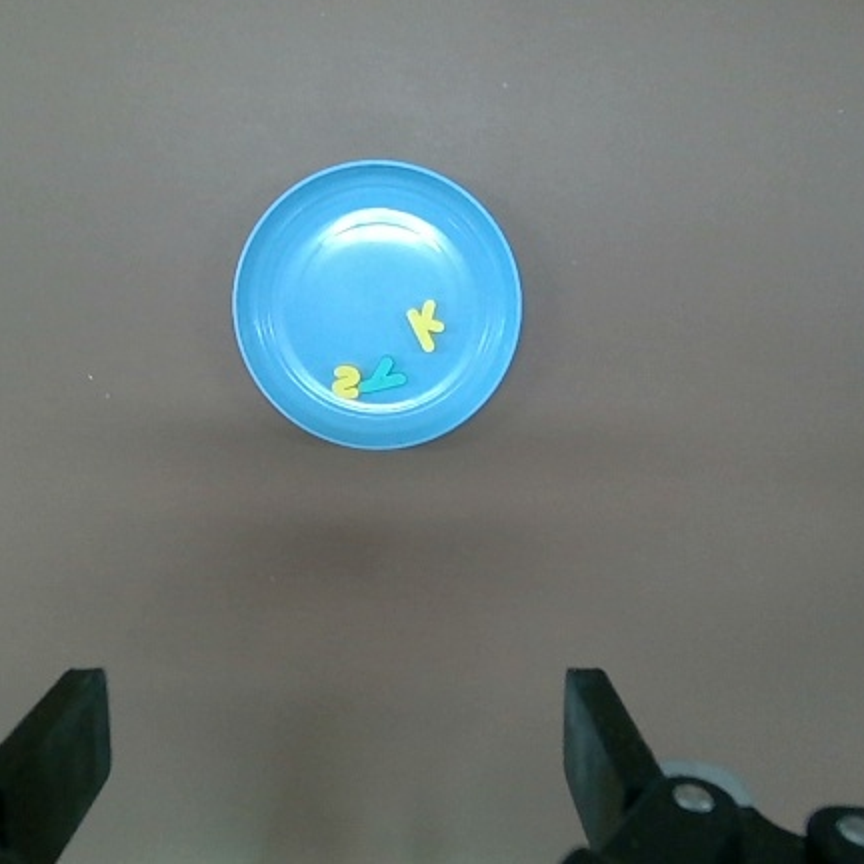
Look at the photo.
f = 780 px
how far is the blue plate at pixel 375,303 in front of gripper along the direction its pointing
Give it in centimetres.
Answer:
39.4 cm
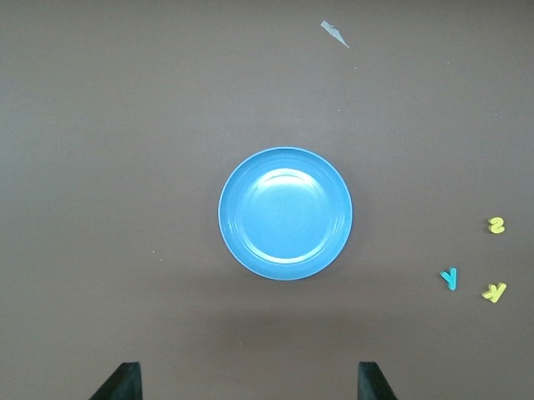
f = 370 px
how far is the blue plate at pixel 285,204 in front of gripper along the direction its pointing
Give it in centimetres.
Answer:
40.3 cm
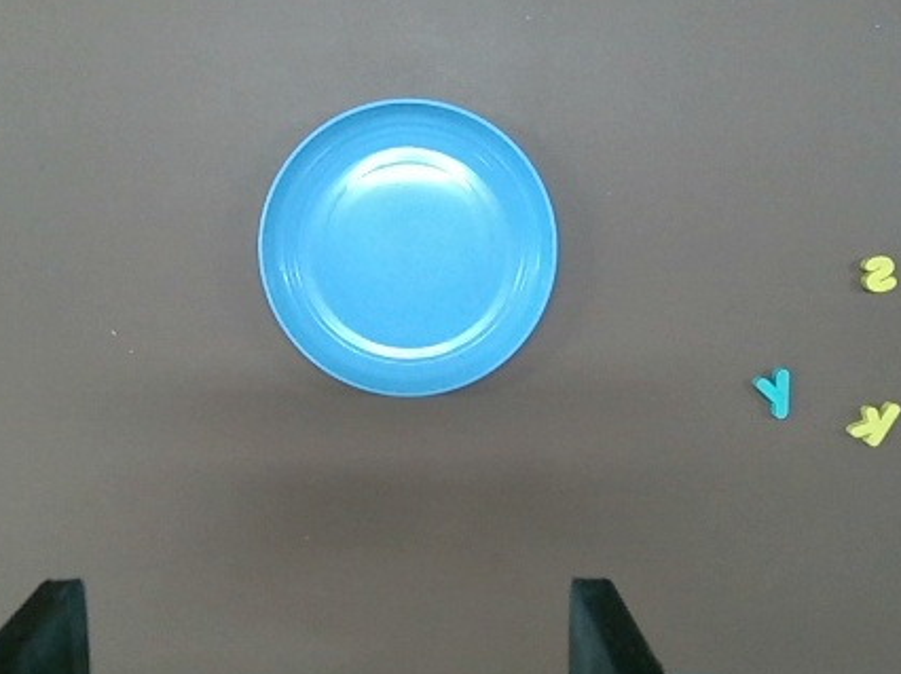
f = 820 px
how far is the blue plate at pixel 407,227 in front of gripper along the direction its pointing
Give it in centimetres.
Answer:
40.3 cm
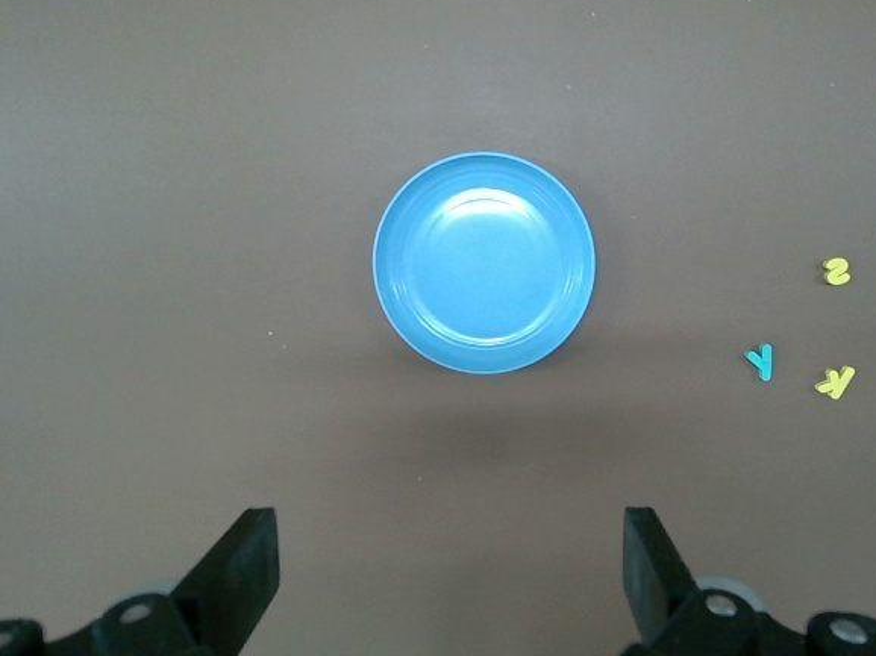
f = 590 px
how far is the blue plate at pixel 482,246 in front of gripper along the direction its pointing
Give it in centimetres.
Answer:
38.2 cm
